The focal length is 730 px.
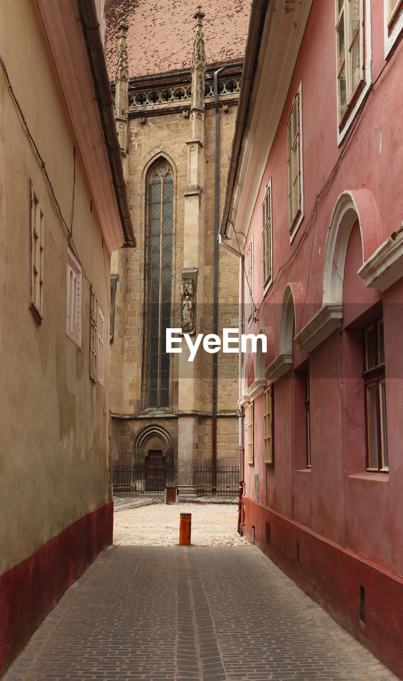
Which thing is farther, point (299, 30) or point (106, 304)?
point (106, 304)

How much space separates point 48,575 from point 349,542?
287cm

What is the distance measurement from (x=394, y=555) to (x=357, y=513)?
111 cm

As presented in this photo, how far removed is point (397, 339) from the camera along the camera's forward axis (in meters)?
5.11

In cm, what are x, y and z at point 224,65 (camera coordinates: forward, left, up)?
(3356, -107, 1264)

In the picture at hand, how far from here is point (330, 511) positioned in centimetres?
733

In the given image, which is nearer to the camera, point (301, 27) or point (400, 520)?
point (400, 520)

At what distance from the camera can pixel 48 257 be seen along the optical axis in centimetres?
745

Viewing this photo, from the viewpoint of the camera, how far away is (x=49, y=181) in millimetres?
7398

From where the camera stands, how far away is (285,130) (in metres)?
10.9

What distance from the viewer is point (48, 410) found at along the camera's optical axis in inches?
290

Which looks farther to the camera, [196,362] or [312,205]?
[196,362]

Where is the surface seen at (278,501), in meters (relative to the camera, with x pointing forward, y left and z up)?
(11.16, -1.17, -2.46)

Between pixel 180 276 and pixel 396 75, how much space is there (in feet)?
90.0

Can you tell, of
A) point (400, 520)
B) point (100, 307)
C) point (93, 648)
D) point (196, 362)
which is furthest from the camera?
point (196, 362)

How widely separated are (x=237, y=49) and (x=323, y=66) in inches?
1142

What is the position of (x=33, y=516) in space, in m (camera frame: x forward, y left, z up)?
(6.38, 1.47, -1.54)

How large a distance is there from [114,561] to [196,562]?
4.13ft

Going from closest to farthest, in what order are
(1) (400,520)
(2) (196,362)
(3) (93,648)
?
(1) (400,520)
(3) (93,648)
(2) (196,362)

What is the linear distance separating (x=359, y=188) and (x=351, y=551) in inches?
123

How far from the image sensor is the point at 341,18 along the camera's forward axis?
22.9 feet

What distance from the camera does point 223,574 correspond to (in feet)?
32.6

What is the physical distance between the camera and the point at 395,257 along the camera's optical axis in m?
4.78
